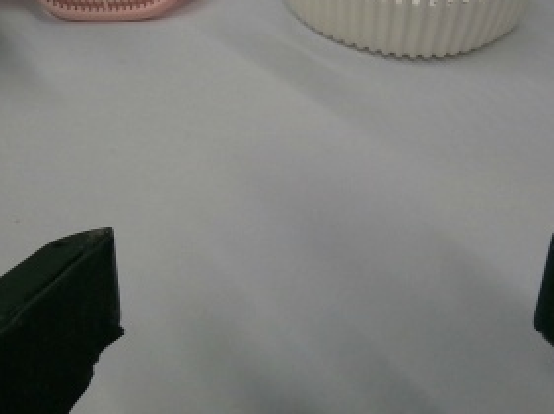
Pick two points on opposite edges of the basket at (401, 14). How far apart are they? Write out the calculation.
True size: about 12.0 cm
Edge pixels: (296, 14), (521, 14)
Size in the image = 521 - 296 = 225 px
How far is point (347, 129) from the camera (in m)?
0.199
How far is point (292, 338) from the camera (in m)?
0.140
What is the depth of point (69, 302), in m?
0.071
